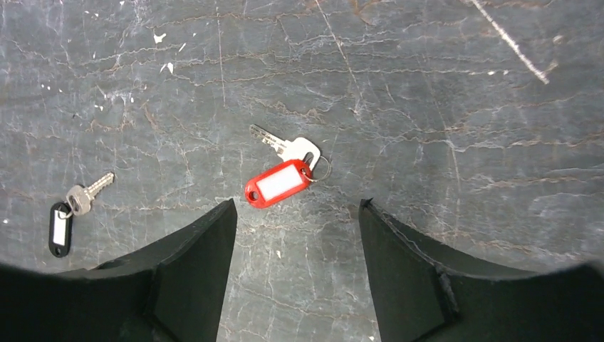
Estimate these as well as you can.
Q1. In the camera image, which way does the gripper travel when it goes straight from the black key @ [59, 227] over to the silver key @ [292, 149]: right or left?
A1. right

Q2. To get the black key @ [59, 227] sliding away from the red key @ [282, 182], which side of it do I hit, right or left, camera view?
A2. right

